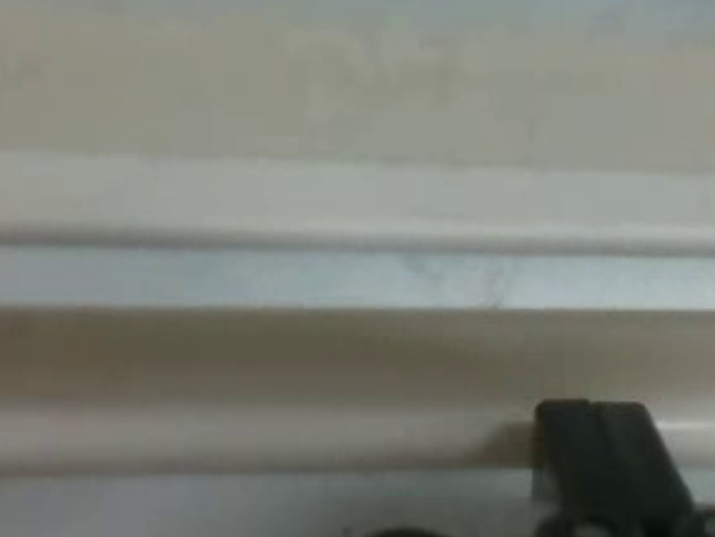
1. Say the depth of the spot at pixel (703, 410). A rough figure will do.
19 centimeters
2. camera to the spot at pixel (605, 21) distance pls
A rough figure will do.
33 centimeters
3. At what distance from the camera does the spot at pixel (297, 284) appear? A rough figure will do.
31 centimeters
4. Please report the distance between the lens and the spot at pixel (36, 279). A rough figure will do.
30 centimeters
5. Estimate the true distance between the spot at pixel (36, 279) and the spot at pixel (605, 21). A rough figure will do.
13 centimeters
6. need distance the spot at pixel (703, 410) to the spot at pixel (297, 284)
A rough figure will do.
13 centimeters
